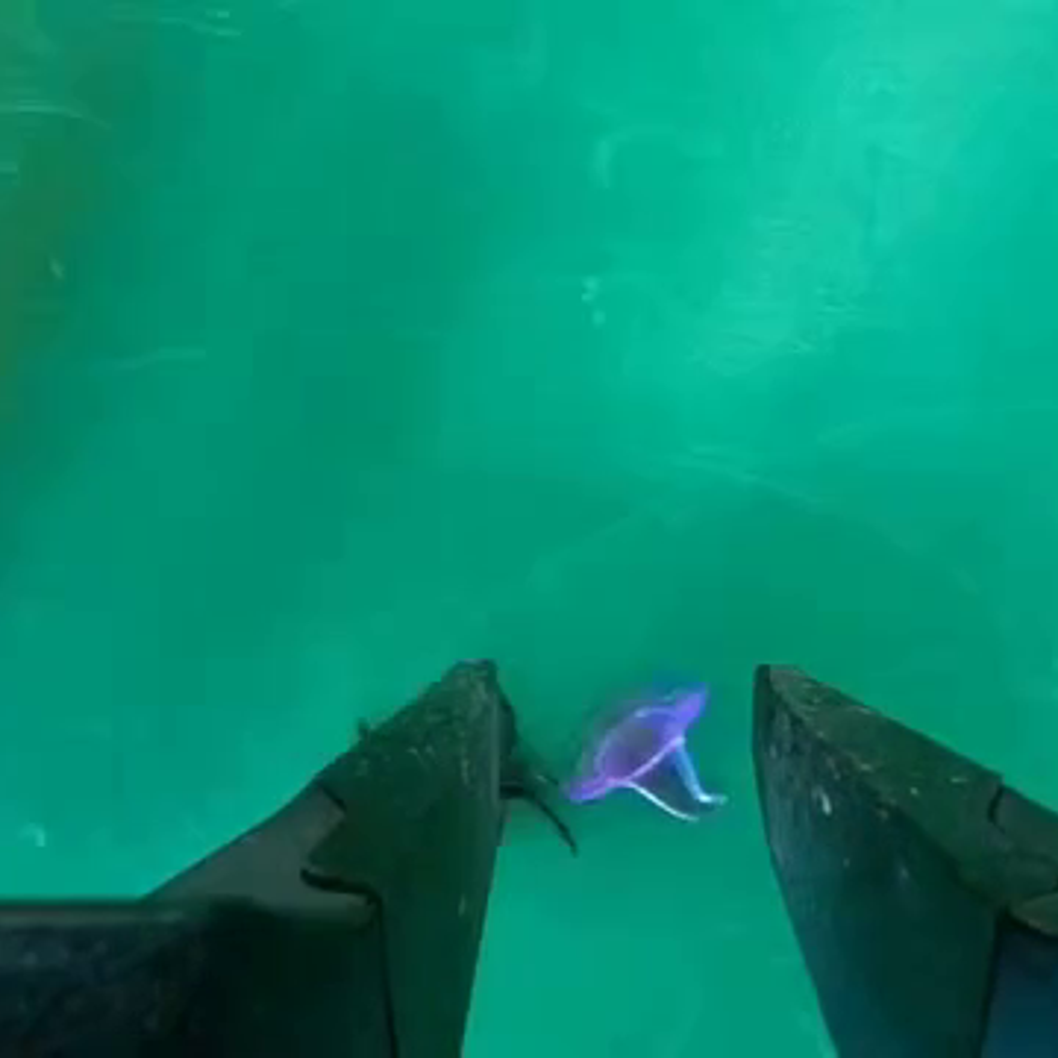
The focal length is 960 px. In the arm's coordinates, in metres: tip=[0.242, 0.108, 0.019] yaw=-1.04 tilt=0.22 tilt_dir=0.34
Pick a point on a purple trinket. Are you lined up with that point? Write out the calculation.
Purple trinket: at (642, 747)
Spot straight below the gripper: (607, 649)
Gap right in the image ≈ 0.004 m
Gap up in the image ≈ -0.014 m
Image right, in the arm's axes = (cos(yaw), sin(yaw)) = (cos(-1.04), sin(-1.04)) = (0.506, -0.862)
Image up, in the arm's axes = (-sin(yaw), cos(yaw)) = (0.862, 0.506)
Move = gap right × image right + gap up × image up = 0.004 × (0.506, -0.862) + (-0.014) × (0.862, 0.506) = (-0.010, -0.011) m
Target = tip + move = (0.242, 0.108) + (-0.010, -0.011) = (0.232, 0.097) m
Length of the move = √((-0.010)² + (-0.011)²) = 0.015 m
Lined up (within 0.02 m)? 0.015 < 0.02, so yes
